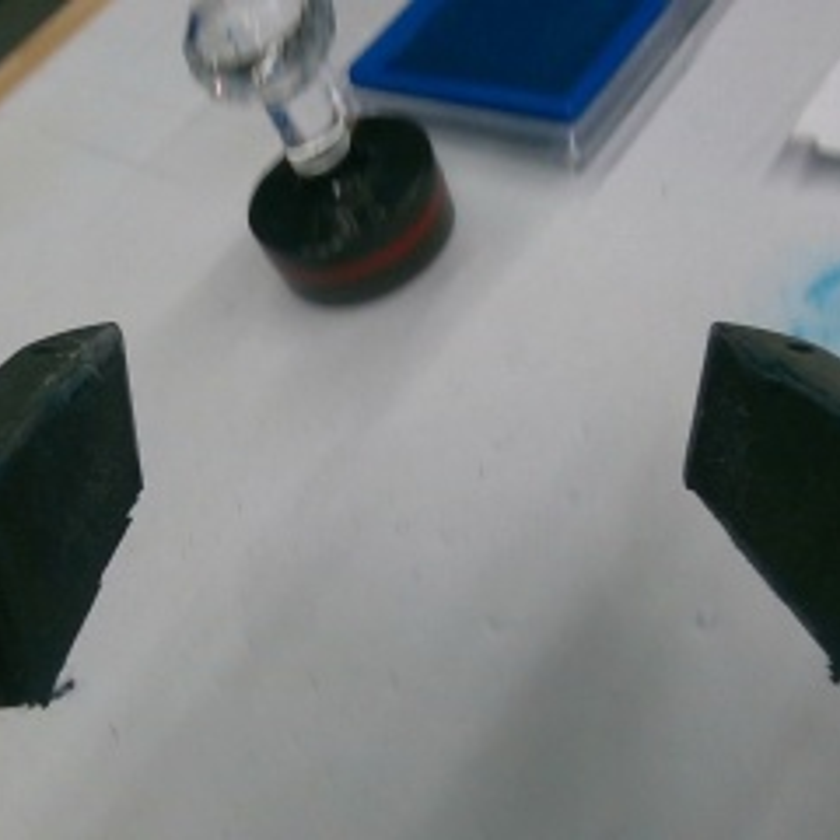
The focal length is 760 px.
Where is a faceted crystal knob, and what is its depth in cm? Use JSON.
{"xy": [257, 43], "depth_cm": 15.8}
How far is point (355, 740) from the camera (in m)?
0.14
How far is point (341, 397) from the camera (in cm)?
19.0
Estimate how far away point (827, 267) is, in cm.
16.1
